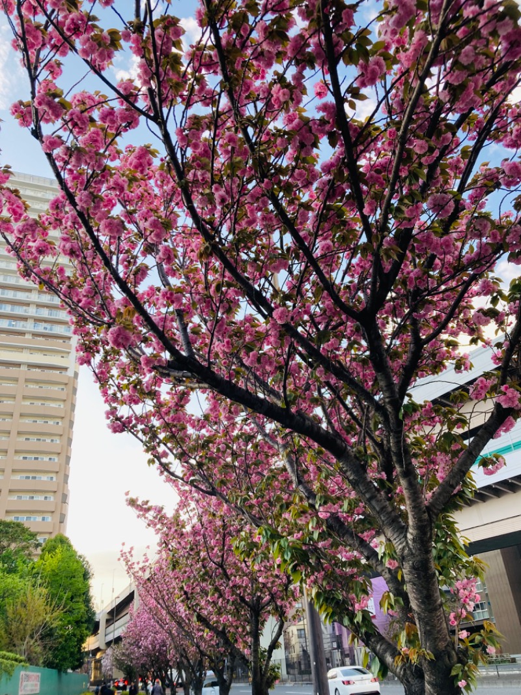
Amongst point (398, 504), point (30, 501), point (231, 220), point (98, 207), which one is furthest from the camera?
point (30, 501)

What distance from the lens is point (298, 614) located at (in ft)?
43.3

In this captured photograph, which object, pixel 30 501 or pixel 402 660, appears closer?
pixel 402 660

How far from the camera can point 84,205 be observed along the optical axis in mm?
3570

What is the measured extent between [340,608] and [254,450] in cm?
243

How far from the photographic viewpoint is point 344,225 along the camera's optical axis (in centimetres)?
405

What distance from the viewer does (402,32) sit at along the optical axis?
3.30 m

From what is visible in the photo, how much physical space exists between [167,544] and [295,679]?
34.9m

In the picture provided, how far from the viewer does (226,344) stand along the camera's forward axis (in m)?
5.07

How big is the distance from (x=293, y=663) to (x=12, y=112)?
48.3 meters

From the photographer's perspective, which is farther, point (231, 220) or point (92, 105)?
point (231, 220)

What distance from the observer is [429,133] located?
134 inches

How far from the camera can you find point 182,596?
37.2 ft

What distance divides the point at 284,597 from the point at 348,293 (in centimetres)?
655

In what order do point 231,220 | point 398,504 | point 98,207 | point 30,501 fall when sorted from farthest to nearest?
1. point 30,501
2. point 398,504
3. point 231,220
4. point 98,207

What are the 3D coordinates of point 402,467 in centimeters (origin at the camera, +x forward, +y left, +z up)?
(376, -113, -95)

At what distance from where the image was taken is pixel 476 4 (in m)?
2.62

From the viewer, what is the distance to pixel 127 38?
11.1ft

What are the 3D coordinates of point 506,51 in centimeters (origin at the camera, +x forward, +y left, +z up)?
(288, -149, 179)

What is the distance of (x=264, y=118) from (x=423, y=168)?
1.22 meters

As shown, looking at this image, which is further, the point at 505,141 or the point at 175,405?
the point at 175,405

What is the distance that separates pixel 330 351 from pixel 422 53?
2.94 meters

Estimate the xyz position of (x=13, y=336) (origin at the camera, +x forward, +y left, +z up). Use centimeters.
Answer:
(6856, 3566, 164)
